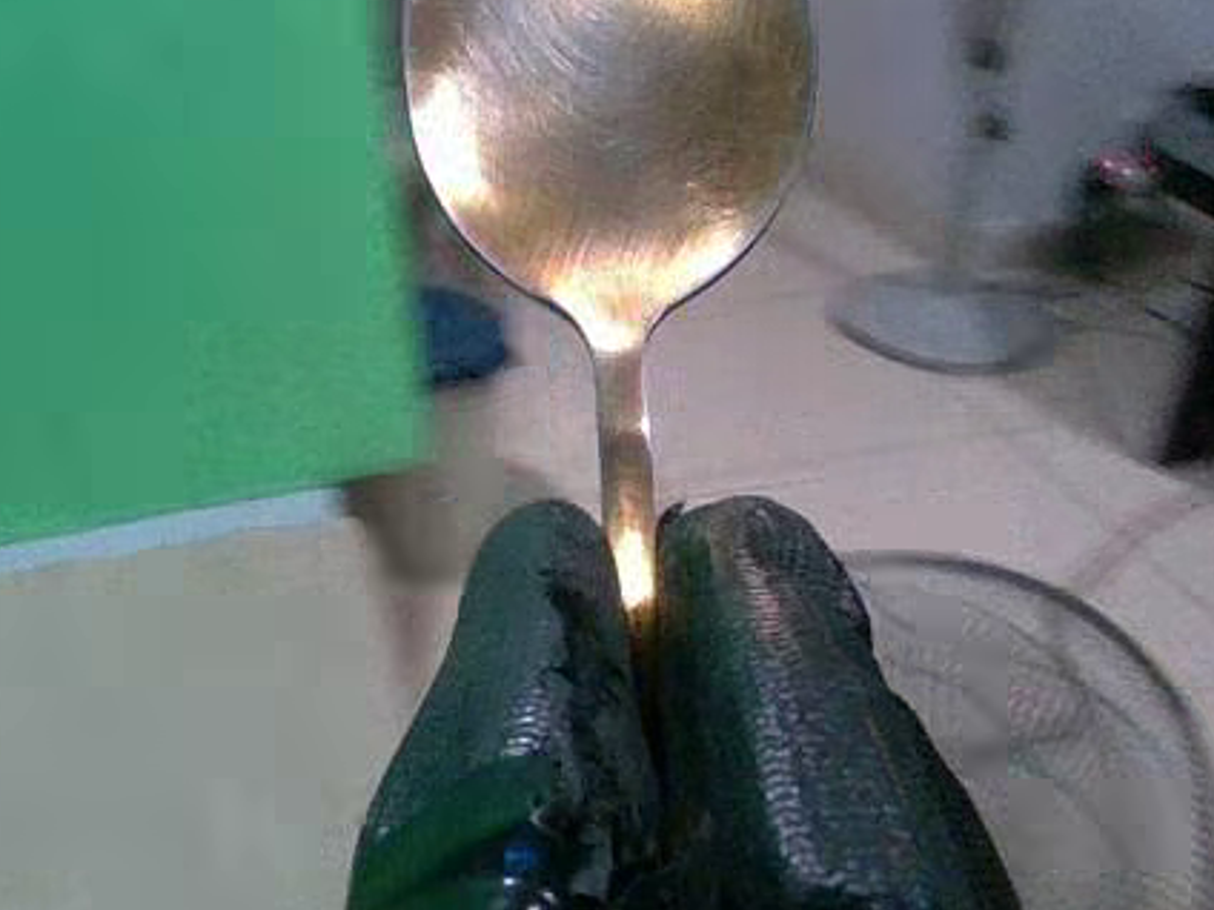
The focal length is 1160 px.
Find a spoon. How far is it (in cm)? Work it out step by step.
Pixel: (611, 50)
Edges: (448, 213), (774, 213)
Size in the image = 774 - 448 = 326 px
Physical size ≈ 3.4 cm
Distance = focal length * physical size / size in the image = 1160 * 3.4 / 326 = 12.1 cm
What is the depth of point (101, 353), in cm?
36.1
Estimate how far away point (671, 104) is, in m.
0.118
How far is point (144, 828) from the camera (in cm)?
31.0
